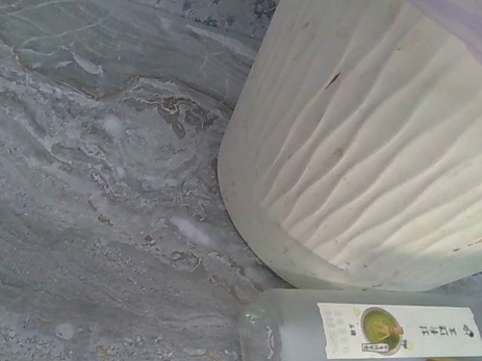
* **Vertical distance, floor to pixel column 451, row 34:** 200 millimeters
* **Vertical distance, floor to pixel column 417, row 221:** 121 millimeters
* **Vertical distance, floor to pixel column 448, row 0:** 208 millimeters
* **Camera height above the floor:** 257 millimeters
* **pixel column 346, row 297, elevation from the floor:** 56 millimeters
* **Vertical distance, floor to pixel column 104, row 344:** 0 millimeters
